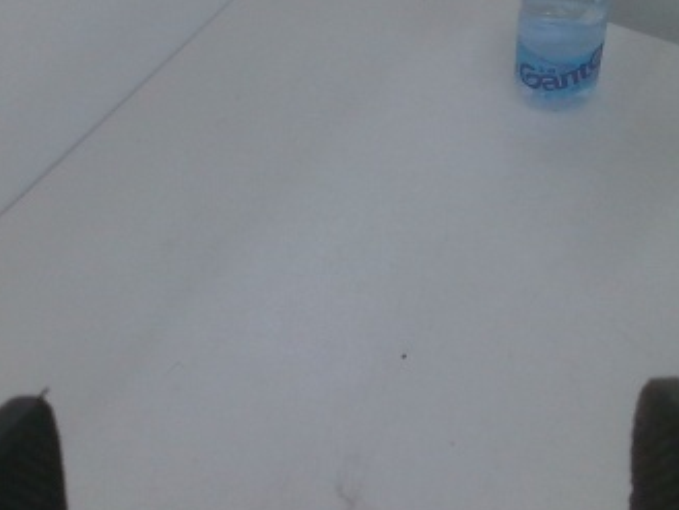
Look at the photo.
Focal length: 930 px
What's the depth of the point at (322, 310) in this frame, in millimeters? 667
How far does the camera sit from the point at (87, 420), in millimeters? 646
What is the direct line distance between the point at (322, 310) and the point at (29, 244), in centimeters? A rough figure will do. 25
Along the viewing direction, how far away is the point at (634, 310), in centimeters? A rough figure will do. 63
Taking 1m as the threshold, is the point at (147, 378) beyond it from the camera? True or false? false
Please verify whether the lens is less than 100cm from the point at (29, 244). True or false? true
